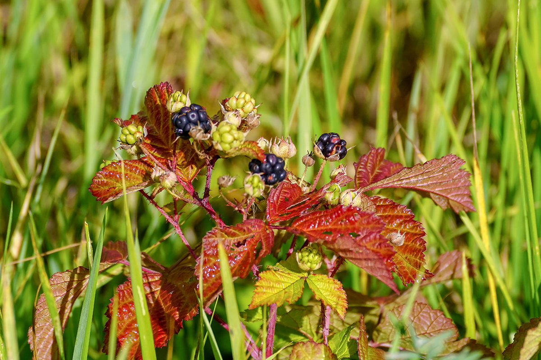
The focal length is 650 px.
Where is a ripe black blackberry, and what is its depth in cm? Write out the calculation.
Pixel: (268, 169)
Edges: (249, 163), (286, 174)
Apparent size = sqrt((286 - 249)^2 + (174 - 163)^2) = 39 px
Real size: about 1.5 cm
Distance = focal length * real size / apparent size = 650 * 1.5 / 39 = 25.0 cm
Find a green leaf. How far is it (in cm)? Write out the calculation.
Pixel: (277, 288)
Edges: (252, 297), (304, 280)
Apparent size = sqrt((304 - 252)^2 + (297 - 280)^2) = 55 px
Real size: about 2.2 cm
Distance = focal length * real size / apparent size = 650 * 2.2 / 55 = 26.0 cm
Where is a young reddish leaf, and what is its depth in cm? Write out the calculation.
Pixel: (435, 182)
Edges: (362, 187), (468, 186)
Apparent size = sqrt((468 - 362)^2 + (187 - 186)^2) = 106 px
Real size: about 4.9 cm
Distance = focal length * real size / apparent size = 650 * 4.9 / 106 = 30.0 cm
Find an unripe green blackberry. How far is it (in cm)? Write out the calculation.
Pixel: (226, 137)
Edges: (210, 134), (243, 140)
Apparent size = sqrt((243 - 210)^2 + (140 - 134)^2) = 34 px
Real size: about 1.3 cm
Distance = focal length * real size / apparent size = 650 * 1.3 / 34 = 24.9 cm
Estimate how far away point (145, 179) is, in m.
0.29
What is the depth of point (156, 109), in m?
0.29
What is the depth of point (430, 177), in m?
0.30
